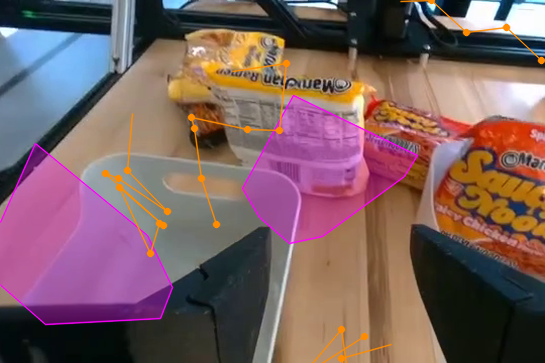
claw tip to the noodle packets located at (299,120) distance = 15.5 centimeters
